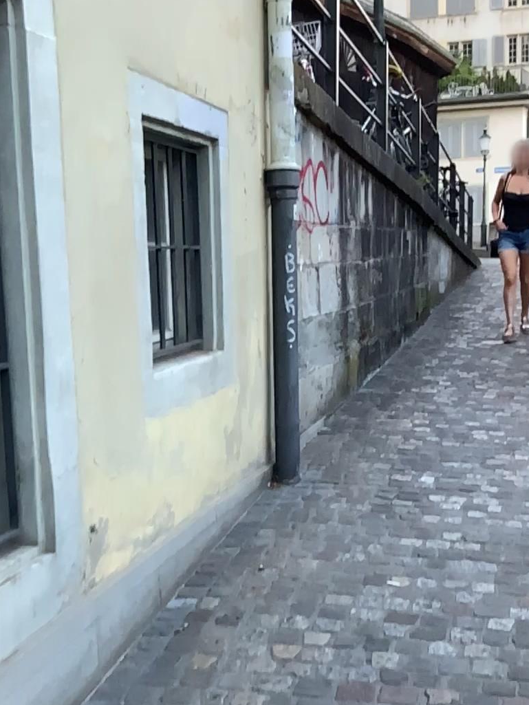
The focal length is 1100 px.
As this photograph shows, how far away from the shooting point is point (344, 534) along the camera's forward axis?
4.16m

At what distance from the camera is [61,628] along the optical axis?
283 cm

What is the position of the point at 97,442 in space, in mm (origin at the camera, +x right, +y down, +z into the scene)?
(-461, 250, 3081)

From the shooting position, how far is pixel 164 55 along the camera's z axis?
362 cm

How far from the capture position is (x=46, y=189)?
2798mm

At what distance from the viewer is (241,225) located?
449cm

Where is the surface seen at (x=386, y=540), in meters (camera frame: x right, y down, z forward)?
(0.46, 0.71, 4.08)

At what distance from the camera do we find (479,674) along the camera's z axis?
9.68 ft

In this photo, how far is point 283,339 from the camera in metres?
4.92

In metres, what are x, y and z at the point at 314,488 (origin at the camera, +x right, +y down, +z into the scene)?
(0.22, 0.59, 4.77)

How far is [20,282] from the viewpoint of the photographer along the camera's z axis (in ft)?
9.09

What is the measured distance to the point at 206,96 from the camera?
160 inches

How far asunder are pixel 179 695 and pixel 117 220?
4.42 ft

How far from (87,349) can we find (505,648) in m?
1.47
